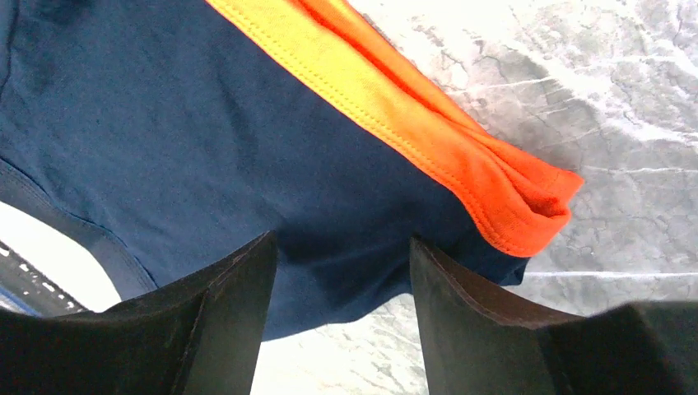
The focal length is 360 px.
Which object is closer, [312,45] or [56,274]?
[312,45]

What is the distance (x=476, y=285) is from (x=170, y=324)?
6.8 cm

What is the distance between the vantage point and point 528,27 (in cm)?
9.9

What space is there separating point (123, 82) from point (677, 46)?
180mm

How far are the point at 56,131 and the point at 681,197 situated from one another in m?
0.244

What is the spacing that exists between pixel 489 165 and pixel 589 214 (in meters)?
0.045

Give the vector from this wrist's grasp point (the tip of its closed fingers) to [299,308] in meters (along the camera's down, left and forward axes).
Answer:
(0.037, 0.022, 0.029)

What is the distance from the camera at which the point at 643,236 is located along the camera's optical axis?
124 millimetres

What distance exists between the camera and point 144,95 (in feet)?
0.452

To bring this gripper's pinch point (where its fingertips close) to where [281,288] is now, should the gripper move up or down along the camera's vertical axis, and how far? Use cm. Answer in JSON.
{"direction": "down", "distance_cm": 2.6}

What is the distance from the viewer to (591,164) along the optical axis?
0.379 ft

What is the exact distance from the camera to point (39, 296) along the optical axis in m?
0.285

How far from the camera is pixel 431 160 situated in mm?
117

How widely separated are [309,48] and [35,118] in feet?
0.445

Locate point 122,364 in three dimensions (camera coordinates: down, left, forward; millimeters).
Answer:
(26, 36, 54)

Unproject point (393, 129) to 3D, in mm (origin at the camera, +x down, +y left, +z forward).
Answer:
(-21, -12, 116)

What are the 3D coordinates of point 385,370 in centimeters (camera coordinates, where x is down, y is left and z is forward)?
(10.6, -1.8, 21.5)

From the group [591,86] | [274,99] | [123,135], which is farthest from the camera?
[123,135]

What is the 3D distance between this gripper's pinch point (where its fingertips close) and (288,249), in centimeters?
2.7

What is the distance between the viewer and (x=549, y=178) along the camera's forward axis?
0.115 m

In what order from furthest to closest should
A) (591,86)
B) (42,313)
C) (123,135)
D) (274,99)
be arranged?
(42,313)
(123,135)
(274,99)
(591,86)

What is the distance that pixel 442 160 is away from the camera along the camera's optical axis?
0.117 metres

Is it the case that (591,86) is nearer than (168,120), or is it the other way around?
(591,86)

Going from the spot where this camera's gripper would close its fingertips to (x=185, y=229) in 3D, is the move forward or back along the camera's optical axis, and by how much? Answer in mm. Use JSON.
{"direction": "forward", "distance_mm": 23}

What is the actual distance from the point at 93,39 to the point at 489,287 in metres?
0.158

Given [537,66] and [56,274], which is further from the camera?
[56,274]

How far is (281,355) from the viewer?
238mm
